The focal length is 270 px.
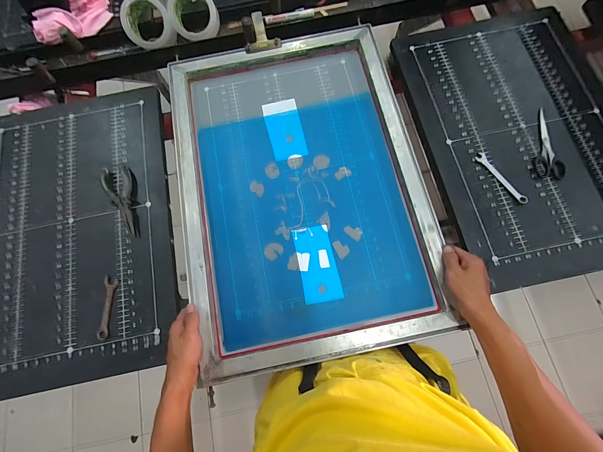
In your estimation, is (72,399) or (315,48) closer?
(315,48)

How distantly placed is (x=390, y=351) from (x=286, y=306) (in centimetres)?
19.6

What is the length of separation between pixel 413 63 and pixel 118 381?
1.779 metres

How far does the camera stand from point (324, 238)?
0.531 metres

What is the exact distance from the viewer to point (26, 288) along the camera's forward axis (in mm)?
537

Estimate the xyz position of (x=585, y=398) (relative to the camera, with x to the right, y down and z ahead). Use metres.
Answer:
(1.355, 0.824, 1.312)

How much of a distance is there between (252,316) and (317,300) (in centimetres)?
12.1

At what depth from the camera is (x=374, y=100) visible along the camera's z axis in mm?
594

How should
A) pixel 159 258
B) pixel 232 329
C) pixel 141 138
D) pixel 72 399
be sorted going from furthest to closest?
pixel 72 399, pixel 141 138, pixel 159 258, pixel 232 329

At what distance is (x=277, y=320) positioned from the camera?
49.3cm

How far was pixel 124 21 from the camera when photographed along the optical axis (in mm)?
600

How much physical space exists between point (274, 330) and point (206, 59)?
60.7cm

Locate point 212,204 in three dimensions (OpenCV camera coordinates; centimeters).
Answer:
(-18.0, -4.4, 55.5)

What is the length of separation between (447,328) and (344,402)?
0.264m

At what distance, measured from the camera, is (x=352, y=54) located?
64.3 centimetres

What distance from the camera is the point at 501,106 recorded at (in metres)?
0.594

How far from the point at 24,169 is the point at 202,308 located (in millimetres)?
528

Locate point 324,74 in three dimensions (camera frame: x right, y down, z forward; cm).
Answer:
(5.3, -34.7, 63.1)

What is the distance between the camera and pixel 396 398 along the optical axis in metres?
0.290

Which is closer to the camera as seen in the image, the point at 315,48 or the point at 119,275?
the point at 119,275

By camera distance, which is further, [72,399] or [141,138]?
[72,399]

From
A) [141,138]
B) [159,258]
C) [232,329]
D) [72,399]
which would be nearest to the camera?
[232,329]

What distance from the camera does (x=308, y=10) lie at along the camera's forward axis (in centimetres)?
67.5
